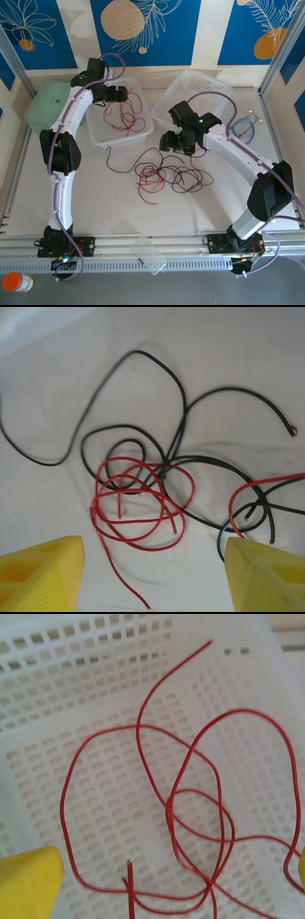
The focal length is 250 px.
**How far forward along the approach axis does the white basket seen at (x=36, y=665) sit relative to the gripper's fingertips? A rough figure will do.**
5 in

**How far left or right should I steer the arm to line up with the white basket seen at (x=36, y=665)? A rough figure will do.**
Left 4 in

